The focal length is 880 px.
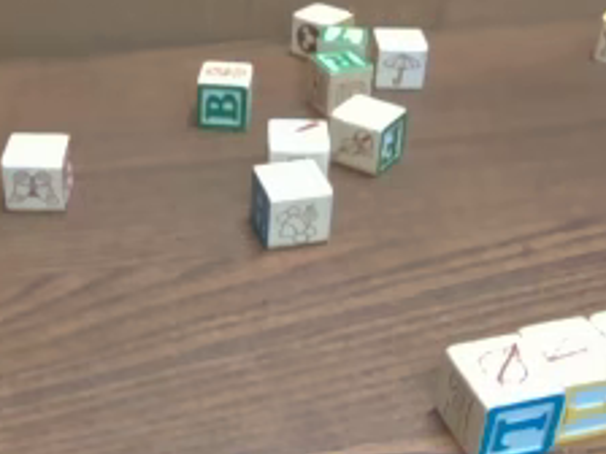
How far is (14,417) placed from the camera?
1.060ft

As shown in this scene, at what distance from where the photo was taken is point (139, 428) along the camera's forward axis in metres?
0.325

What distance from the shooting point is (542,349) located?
0.333 meters

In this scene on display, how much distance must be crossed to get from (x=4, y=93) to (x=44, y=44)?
0.066 m

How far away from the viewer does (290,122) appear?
18.21 inches

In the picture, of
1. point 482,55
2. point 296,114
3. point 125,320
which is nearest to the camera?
point 125,320

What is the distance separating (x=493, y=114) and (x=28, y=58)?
31.3 cm

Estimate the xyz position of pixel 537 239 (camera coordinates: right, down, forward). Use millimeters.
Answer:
(111, 5, 445)

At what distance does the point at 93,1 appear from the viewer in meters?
0.587

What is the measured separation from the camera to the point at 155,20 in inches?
23.89

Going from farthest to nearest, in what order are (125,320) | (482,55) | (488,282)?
(482,55) > (488,282) > (125,320)

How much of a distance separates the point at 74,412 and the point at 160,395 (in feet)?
0.109

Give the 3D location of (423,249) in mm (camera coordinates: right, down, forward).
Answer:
(55, 10, 432)

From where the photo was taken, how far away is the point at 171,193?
0.458 m

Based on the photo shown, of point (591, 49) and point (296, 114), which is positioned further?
point (591, 49)

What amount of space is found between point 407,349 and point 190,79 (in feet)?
0.901

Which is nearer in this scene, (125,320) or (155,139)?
(125,320)

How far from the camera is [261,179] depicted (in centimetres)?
41.6

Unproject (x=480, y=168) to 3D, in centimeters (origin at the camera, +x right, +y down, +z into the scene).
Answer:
(9.5, -3.3, 49.9)

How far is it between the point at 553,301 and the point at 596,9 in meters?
0.377

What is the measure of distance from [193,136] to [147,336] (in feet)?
0.573

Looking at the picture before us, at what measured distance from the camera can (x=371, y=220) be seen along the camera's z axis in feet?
1.471

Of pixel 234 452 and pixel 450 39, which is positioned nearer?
pixel 234 452
